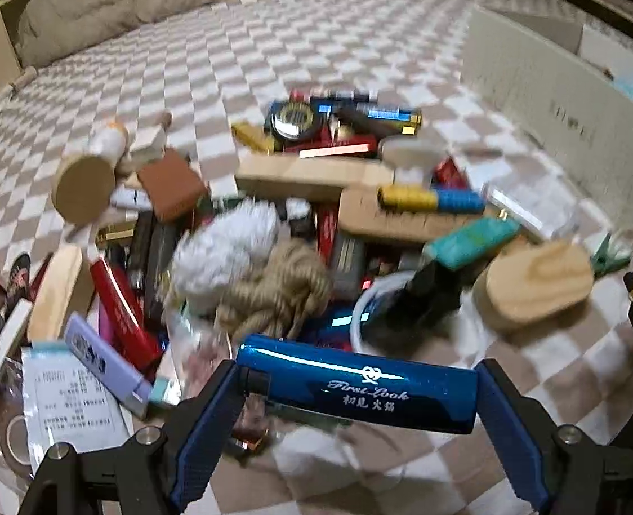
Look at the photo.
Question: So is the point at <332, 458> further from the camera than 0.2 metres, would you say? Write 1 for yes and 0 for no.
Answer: 0

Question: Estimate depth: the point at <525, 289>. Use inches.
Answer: 6.9 inches

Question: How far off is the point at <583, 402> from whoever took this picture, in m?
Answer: 0.153 metres

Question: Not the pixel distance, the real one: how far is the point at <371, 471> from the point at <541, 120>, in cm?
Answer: 35.9 centimetres

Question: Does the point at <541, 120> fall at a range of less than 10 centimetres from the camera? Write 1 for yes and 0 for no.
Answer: 0

